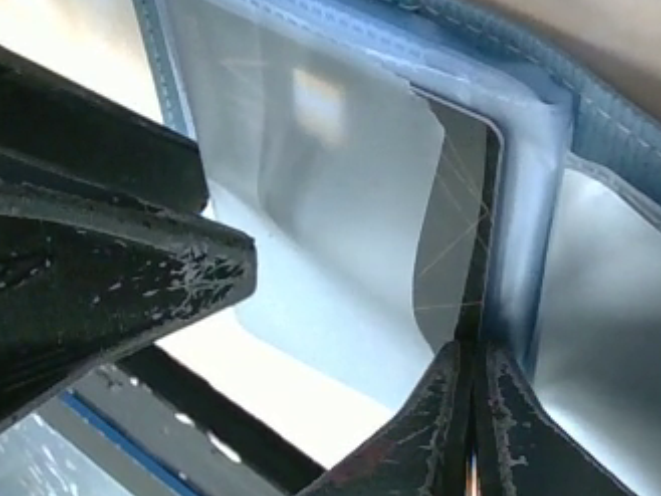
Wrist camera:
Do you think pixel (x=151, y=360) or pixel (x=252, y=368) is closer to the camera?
Looks like pixel (x=252, y=368).

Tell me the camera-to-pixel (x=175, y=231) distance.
Its depth is about 130 mm.

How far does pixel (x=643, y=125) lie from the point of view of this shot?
96 mm from the camera.

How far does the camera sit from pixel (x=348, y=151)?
Approximately 129 mm.

